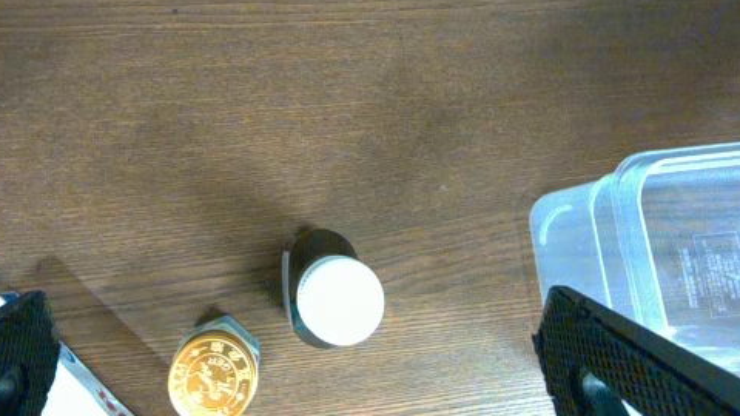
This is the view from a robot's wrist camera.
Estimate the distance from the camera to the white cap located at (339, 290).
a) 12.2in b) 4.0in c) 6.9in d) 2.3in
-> c) 6.9in
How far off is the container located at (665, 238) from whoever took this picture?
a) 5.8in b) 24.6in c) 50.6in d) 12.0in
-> d) 12.0in
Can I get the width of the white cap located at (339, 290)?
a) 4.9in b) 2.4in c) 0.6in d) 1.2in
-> d) 1.2in
